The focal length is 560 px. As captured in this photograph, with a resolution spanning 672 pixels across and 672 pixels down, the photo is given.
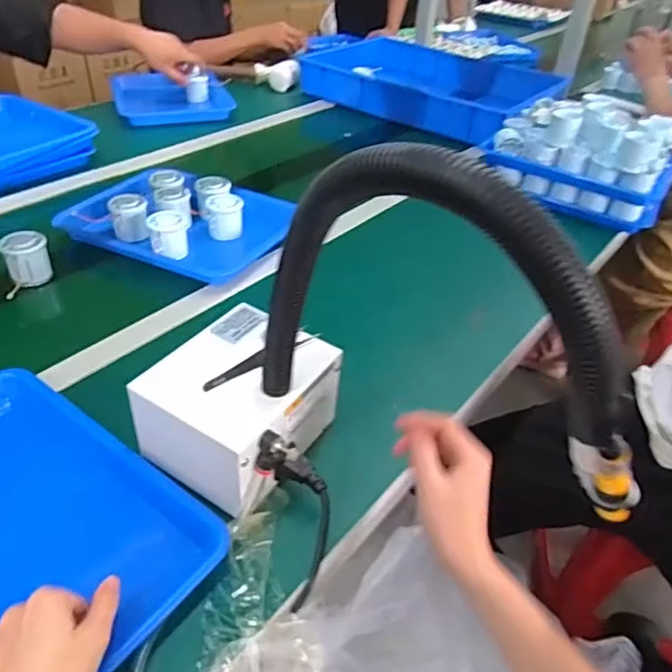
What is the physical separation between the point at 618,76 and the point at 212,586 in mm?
1835

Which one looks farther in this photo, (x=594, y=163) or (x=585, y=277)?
(x=594, y=163)

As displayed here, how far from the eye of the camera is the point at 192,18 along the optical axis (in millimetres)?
1704

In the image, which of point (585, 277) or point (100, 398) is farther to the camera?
point (100, 398)

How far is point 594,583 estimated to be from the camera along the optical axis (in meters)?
1.04

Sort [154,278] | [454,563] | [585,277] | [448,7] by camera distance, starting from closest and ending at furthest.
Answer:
1. [585,277]
2. [454,563]
3. [154,278]
4. [448,7]

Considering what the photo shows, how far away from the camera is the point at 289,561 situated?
48.9cm

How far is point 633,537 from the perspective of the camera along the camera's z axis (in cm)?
76.7

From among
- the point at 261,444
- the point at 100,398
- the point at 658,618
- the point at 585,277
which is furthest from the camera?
the point at 658,618

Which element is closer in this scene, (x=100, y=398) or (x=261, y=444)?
(x=261, y=444)

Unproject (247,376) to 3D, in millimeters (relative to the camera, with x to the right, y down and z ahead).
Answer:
(-80, 36, 506)

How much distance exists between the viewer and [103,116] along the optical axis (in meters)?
1.27

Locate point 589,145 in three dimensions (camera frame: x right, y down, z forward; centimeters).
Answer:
(45.7, -34.3, 101.2)

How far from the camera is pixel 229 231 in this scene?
0.89m

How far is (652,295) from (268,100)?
112.1cm

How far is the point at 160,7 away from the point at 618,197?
1.45m

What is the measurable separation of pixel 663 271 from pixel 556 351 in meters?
0.51

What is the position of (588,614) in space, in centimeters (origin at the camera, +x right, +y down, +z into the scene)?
(46.4, 51.2, 103.3)

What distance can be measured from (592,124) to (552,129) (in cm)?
7.0

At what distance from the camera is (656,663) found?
94.7 centimetres

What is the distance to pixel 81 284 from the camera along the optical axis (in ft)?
2.76

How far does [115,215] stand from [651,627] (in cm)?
115.8

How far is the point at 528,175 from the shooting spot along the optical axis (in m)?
1.06
